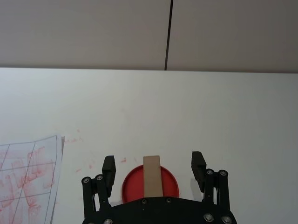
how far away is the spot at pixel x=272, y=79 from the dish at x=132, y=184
It comes to 38.4 cm.
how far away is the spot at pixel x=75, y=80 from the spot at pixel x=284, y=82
It comes to 44.4 cm.
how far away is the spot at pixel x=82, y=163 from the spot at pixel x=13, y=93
It comes to 19.5 cm.
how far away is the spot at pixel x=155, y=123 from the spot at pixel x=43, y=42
It comes to 29.3 cm.
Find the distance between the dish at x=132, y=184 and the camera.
Roughly 21.6 cm.
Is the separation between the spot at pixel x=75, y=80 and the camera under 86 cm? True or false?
True.
